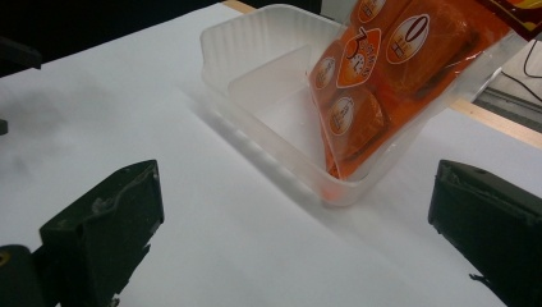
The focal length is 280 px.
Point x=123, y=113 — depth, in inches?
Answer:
14.0 in.
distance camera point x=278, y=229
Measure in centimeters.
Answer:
It's 25.0 cm away.
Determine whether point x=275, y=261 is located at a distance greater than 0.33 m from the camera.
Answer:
No
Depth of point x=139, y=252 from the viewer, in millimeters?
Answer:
About 74 mm.
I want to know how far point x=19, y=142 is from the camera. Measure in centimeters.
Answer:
32.4 cm from the camera.
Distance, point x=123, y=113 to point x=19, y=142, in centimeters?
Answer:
~11.7 cm
